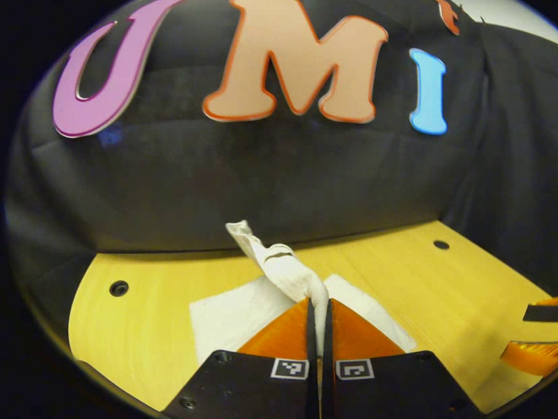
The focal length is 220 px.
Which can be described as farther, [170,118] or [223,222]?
[223,222]

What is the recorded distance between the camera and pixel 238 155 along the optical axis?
31.1 centimetres

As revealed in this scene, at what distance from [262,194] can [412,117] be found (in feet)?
1.09

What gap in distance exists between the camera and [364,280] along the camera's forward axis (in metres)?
0.38

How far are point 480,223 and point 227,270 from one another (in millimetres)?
739

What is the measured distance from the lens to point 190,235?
1.255 feet

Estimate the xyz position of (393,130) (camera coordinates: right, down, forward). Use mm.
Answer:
(204, -169, 336)

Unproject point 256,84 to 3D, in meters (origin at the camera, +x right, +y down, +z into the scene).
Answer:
(-0.039, -0.191, 0.250)

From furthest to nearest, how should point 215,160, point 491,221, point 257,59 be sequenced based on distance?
point 491,221, point 215,160, point 257,59

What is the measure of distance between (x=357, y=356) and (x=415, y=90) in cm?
45.8

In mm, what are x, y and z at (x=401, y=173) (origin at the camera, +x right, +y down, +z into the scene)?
(255, -87, 396)

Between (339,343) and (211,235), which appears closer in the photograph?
(339,343)

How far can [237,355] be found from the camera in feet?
0.22

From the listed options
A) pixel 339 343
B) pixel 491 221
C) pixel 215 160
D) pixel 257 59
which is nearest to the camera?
pixel 339 343

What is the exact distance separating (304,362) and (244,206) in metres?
0.32

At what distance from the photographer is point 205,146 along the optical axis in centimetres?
29.1

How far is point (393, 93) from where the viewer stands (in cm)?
29.2

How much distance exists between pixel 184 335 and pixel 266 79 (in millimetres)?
448

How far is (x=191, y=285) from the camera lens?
1.244ft

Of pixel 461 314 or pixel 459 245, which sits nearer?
pixel 461 314

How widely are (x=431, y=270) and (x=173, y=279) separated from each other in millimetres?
550

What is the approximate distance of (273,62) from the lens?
235mm

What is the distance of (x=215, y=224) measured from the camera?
37.7cm
